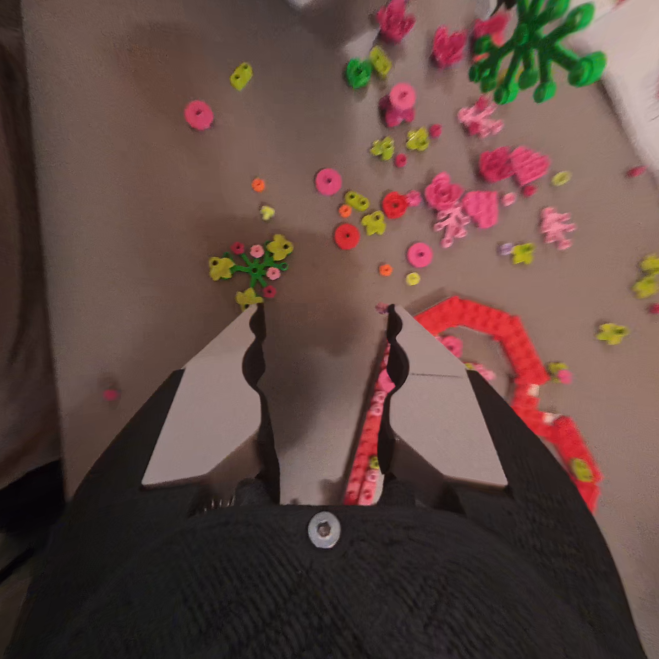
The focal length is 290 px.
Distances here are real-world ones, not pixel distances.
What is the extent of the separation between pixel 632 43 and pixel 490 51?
0.212 meters

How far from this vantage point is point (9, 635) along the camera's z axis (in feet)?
2.639

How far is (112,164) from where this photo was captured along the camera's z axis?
168 millimetres

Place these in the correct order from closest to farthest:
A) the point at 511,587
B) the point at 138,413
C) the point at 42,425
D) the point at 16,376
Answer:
the point at 511,587
the point at 138,413
the point at 16,376
the point at 42,425

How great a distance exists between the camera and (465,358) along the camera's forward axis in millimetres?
193

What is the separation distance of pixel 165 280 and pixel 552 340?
258mm

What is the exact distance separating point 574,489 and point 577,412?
0.622 feet

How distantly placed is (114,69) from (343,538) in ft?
0.843

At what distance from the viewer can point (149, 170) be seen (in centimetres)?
17.1

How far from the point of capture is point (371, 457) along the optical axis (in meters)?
0.180

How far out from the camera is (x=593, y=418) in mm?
203

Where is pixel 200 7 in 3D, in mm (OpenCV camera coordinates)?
(-78, -193, 173)

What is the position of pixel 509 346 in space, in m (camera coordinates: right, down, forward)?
(0.116, 0.011, 0.186)

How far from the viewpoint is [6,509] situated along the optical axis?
240 mm

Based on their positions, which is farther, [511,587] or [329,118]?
[329,118]

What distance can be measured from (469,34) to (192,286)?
24.6 centimetres

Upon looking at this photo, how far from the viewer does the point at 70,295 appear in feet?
0.545

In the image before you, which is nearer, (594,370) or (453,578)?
(453,578)

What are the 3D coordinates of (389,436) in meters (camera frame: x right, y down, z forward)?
(0.015, 0.027, 0.071)

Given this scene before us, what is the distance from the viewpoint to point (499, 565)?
46 mm

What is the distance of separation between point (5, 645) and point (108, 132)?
1.449m

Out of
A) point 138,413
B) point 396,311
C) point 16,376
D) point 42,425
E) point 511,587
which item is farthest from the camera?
point 42,425

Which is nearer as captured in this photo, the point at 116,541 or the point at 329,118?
the point at 116,541
